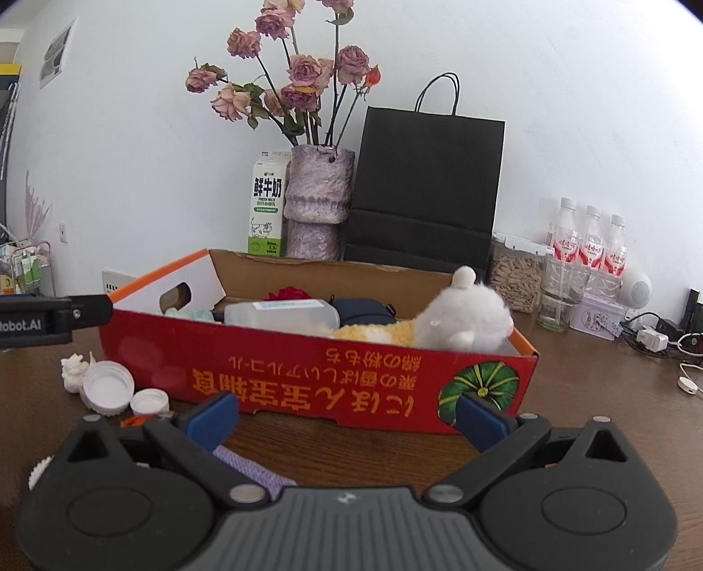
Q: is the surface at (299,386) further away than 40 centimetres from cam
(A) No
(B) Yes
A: A
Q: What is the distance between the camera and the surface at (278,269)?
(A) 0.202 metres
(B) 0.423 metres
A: B
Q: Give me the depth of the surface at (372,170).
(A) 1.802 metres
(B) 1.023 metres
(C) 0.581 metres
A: C
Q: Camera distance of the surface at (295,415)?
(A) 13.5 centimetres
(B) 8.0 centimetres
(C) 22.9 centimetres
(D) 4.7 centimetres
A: C
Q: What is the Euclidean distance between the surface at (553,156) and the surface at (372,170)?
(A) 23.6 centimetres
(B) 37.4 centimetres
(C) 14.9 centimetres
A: B
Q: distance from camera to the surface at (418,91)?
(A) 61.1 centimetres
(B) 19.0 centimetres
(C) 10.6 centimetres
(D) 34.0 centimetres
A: A
